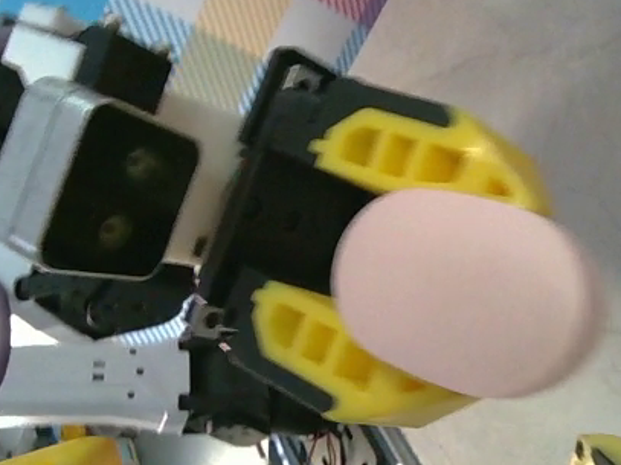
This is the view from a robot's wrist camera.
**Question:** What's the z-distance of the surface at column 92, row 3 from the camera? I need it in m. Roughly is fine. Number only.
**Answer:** 0.61

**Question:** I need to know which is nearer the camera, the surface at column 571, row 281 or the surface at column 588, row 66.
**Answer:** surface at column 571, row 281

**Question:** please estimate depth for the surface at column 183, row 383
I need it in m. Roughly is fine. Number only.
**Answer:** 0.46

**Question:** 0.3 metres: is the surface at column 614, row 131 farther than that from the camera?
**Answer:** Yes

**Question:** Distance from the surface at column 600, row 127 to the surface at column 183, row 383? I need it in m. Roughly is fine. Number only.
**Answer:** 0.35

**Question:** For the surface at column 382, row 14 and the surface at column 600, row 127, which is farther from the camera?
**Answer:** surface at column 382, row 14

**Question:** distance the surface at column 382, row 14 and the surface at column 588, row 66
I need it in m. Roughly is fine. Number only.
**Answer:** 0.29

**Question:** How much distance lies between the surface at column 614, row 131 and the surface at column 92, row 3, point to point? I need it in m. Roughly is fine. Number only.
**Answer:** 0.50

